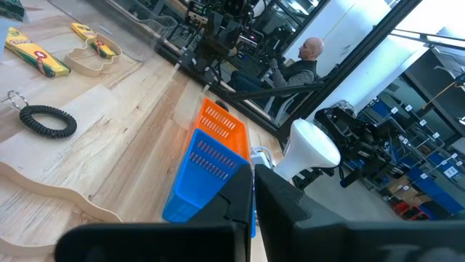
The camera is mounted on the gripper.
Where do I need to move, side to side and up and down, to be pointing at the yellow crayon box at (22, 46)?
Approximately 308 mm left and 58 mm up.
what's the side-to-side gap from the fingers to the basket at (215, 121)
It comes to 54 mm left.
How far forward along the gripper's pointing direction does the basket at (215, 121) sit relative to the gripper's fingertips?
Estimated 414 mm.
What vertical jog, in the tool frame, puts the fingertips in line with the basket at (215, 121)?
It's 101 mm down.
